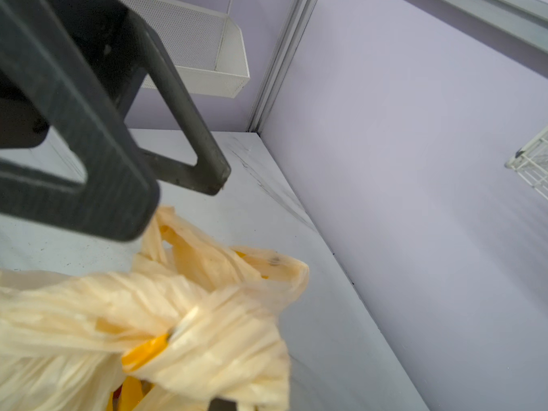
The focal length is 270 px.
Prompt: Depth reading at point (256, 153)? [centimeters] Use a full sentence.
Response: The scene depth at point (256, 153) is 65.0cm.

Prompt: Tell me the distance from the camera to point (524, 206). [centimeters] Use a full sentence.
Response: Point (524, 206) is at a depth of 34.0cm.

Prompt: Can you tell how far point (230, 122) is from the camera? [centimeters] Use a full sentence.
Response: Seen from the camera, point (230, 122) lies at a depth of 69.0cm.

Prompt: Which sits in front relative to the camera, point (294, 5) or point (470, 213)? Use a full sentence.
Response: In this photo, of point (294, 5) and point (470, 213), the one closer to the camera is point (470, 213).

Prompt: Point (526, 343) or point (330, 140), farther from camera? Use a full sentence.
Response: Looking at point (526, 343) and point (330, 140), the one further back is point (330, 140).

